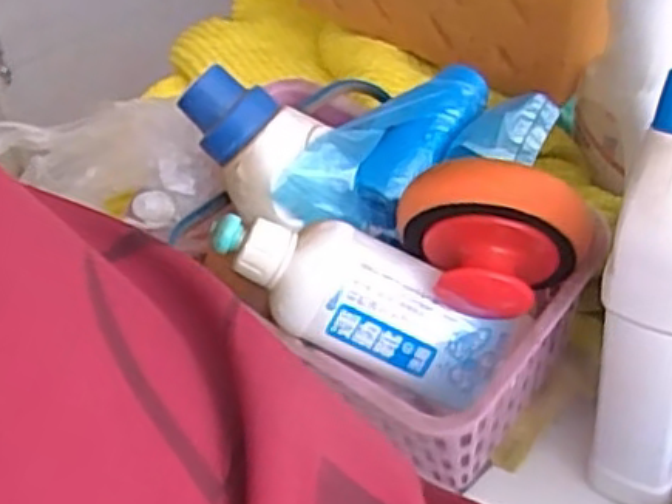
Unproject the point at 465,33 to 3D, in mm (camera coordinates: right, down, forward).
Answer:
(86, -144, 591)

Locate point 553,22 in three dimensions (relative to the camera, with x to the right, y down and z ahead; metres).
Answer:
(0.133, -0.141, 0.549)

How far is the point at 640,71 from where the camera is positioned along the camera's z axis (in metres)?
0.51

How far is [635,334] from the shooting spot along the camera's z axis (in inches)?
15.30

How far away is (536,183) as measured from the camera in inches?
16.40

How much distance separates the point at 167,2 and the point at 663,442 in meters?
1.75

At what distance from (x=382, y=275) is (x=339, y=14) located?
0.27 meters

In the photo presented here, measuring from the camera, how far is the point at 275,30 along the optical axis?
0.71 metres

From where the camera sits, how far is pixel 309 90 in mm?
557

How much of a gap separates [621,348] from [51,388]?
0.30m

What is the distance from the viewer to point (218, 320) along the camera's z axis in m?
0.20

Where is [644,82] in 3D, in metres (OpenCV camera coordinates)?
(0.176, -0.096, 0.510)

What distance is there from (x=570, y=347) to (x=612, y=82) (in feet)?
0.52

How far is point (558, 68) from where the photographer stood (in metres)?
0.57

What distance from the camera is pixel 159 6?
1.98 metres

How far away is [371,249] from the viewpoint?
0.46m
